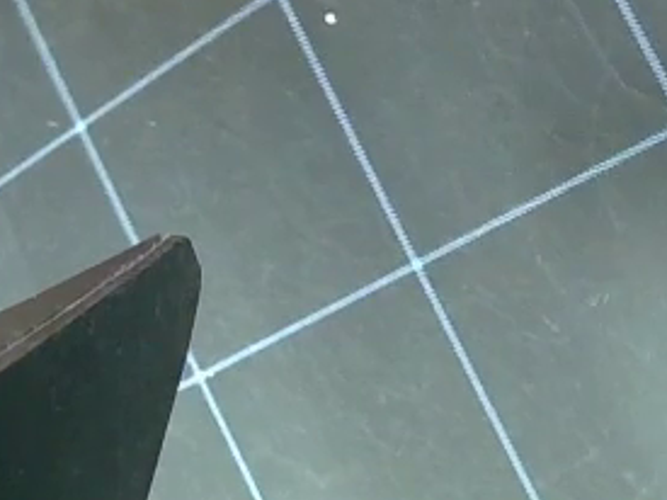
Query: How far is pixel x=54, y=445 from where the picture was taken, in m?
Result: 0.109
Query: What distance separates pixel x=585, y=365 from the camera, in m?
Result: 0.307
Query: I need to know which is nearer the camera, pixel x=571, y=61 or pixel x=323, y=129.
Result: pixel x=571, y=61
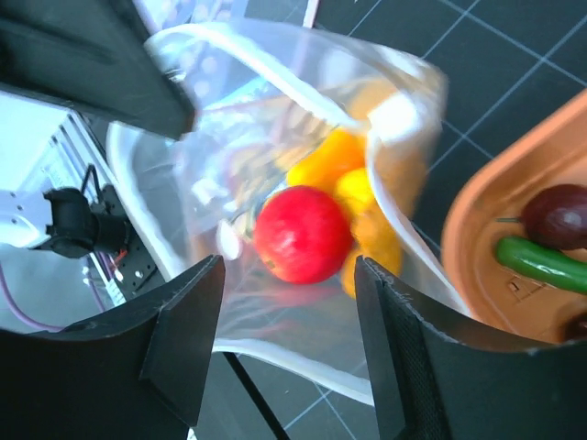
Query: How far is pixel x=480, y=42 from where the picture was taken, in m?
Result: 0.399
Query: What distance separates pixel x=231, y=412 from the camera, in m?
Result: 0.470
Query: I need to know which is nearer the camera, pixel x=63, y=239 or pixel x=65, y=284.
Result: pixel x=63, y=239
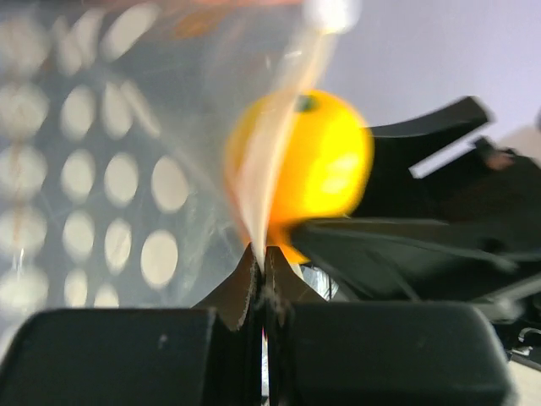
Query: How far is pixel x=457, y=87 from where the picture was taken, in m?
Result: 0.632
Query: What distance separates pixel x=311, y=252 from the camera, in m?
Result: 0.139
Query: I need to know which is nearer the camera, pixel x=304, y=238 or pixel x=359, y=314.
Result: pixel x=359, y=314
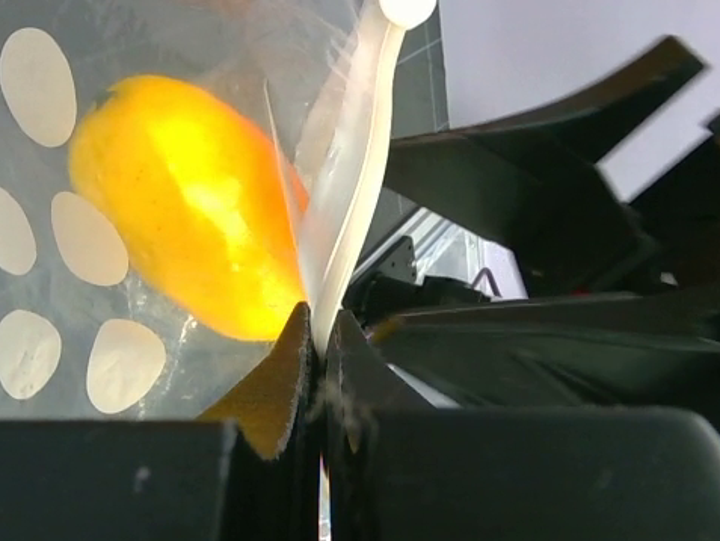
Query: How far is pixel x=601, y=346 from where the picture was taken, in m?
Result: 0.147
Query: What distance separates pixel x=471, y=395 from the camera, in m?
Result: 0.161
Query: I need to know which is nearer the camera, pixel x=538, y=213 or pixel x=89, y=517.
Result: pixel x=89, y=517
